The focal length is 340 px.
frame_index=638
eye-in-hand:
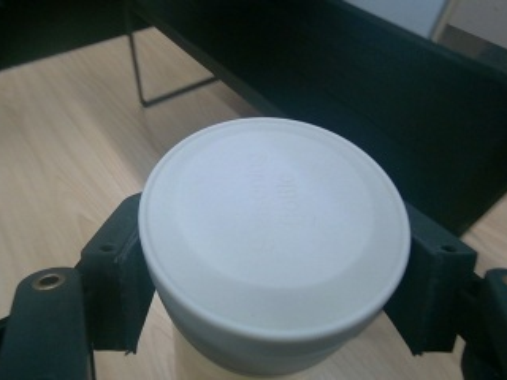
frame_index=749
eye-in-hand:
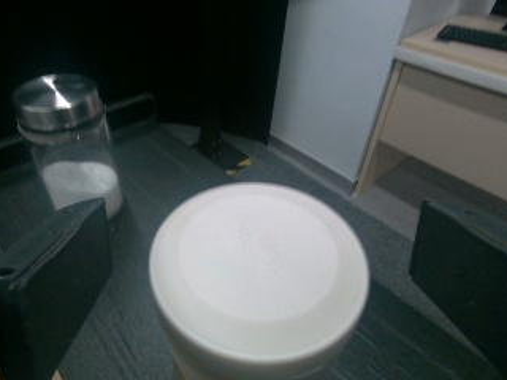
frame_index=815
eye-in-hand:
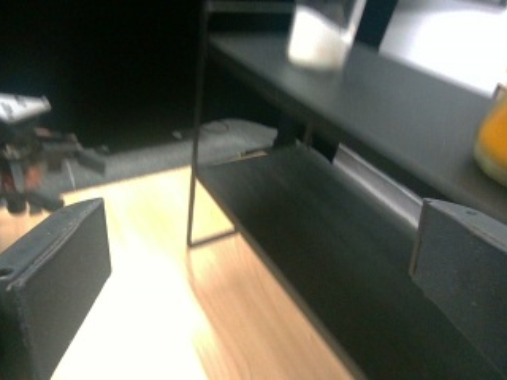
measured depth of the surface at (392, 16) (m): 1.642
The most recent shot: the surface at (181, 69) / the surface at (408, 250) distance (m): 1.300
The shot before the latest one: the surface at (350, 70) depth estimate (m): 1.513
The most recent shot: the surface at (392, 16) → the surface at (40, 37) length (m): 1.495
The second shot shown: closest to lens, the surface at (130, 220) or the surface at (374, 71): surface at (130, 220)
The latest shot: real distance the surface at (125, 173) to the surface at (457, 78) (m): 1.550
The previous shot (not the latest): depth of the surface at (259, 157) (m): 1.852
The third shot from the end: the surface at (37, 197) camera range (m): 0.450
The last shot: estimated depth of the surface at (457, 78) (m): 1.476
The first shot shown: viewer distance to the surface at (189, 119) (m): 0.581
